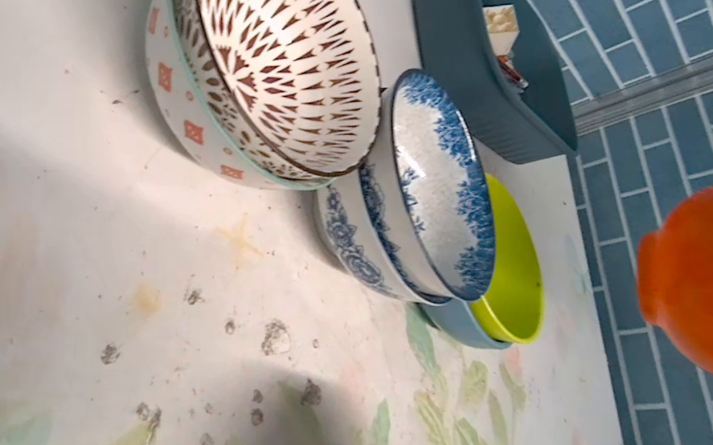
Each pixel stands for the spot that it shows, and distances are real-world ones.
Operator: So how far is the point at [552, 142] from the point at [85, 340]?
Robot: 20.6 inches.
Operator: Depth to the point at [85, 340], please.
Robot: 7.3 inches.
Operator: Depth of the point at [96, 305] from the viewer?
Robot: 7.5 inches.
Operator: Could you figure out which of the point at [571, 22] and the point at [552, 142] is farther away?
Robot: The point at [571, 22].
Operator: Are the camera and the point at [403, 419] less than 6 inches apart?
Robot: Nope.
